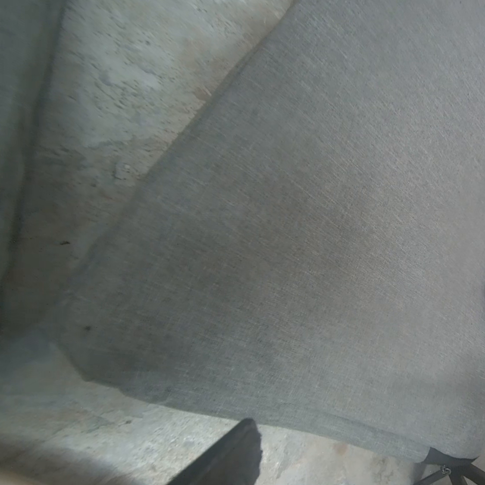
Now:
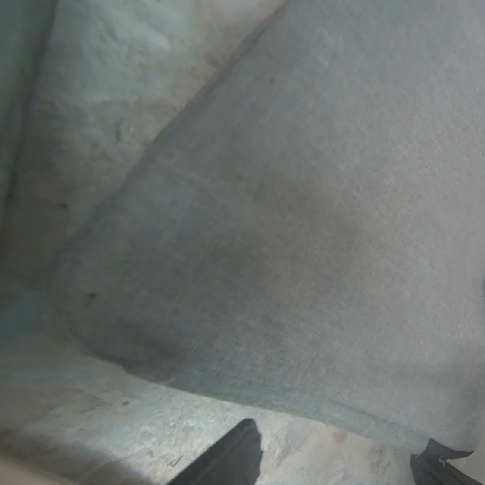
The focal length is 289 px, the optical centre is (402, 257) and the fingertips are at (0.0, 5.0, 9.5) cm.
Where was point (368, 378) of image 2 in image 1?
[363, 391]
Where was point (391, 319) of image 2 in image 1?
[385, 331]
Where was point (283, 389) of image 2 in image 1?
[276, 404]
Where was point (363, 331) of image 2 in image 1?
[355, 345]
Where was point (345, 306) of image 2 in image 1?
[335, 322]
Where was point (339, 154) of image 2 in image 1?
[325, 175]
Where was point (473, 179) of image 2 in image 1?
[468, 186]
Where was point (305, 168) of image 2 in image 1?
[291, 191]
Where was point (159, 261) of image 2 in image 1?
[149, 292]
